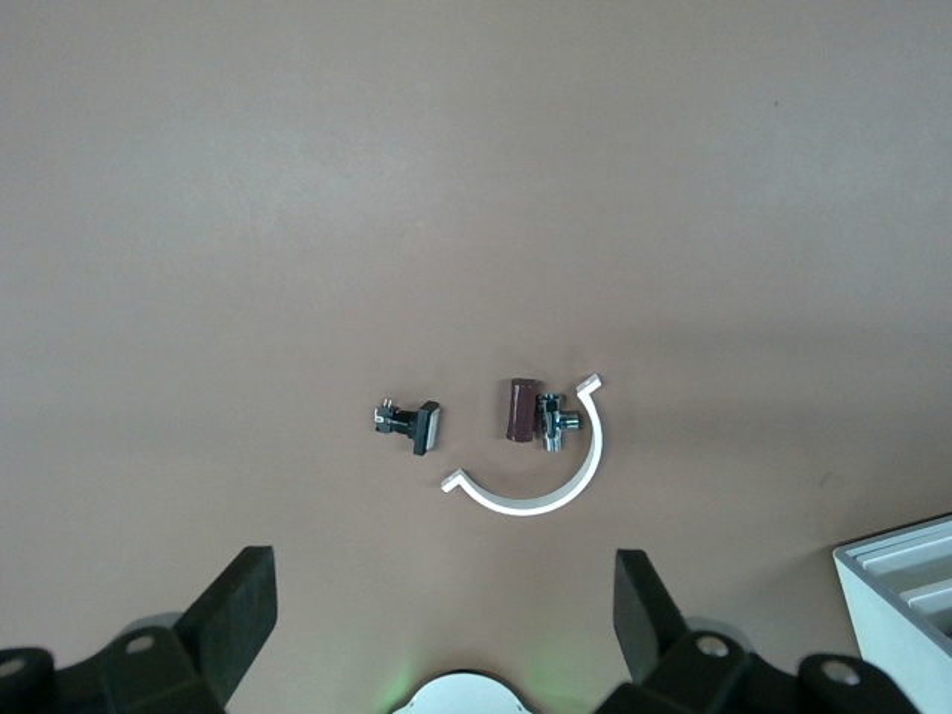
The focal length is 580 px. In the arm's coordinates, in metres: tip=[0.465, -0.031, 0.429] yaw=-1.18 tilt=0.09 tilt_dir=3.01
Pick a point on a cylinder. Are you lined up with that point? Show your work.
Cylinder: pixel (524, 390)
Where the gripper would land: (490, 353)
Gap right in the picture: about 0.034 m
Gap up in the picture: about -0.033 m
Picture right, in the arm's axes = (cos(yaw), sin(yaw)) = (cos(-1.18), sin(-1.18)) = (0.381, -0.925)
Picture up, in the arm's axes = (-sin(yaw), cos(yaw)) = (0.925, 0.381)
Move = gap right * picture right + gap up * picture up = 0.034 * (0.381, -0.925) + (-0.033) * (0.925, 0.381) = (-0.018, -0.044) m
Goal = tip + move = (0.465, -0.031) + (-0.018, -0.044) = (0.447, -0.075) m
Distance to move = sqrt((-0.018)^2 + (-0.044)^2) = 0.048 m
Lined up (within 0.02 m)? 0.048 >= 0.02, so no
